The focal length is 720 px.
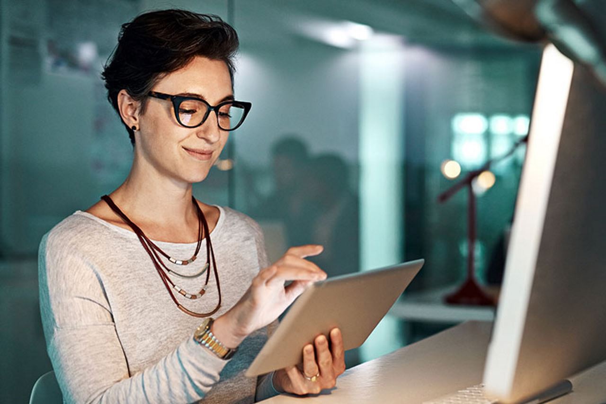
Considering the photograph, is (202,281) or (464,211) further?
(464,211)

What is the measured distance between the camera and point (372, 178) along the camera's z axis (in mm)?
4570

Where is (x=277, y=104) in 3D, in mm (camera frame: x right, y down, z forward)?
(-127, -477, 3523)

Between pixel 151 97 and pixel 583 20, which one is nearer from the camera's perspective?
pixel 583 20

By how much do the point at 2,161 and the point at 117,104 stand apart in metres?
0.92

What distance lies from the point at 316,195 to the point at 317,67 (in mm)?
712

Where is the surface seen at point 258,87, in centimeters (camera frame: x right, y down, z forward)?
(-21, -54, 337)

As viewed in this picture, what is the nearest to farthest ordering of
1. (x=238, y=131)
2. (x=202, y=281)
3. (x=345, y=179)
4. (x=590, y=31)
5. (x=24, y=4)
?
1. (x=590, y=31)
2. (x=202, y=281)
3. (x=24, y=4)
4. (x=238, y=131)
5. (x=345, y=179)

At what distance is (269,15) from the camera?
3451mm

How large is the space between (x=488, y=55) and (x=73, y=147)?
3.51 m

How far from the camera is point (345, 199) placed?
423 cm

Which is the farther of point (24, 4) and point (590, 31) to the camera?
point (24, 4)

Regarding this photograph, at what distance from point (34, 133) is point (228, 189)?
104 cm

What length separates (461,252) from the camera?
16.5 ft

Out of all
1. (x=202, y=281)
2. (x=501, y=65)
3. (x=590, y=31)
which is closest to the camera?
(x=590, y=31)

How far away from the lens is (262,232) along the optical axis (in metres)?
1.68

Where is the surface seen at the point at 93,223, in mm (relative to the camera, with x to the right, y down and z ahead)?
(-390, 41, 1337)

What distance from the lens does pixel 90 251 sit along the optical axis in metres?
1.28

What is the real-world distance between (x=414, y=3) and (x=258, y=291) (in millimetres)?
4336

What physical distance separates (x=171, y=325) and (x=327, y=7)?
303 centimetres

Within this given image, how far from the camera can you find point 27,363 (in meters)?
2.21

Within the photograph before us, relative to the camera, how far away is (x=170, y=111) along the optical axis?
135 centimetres

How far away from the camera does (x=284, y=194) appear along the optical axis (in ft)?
11.9
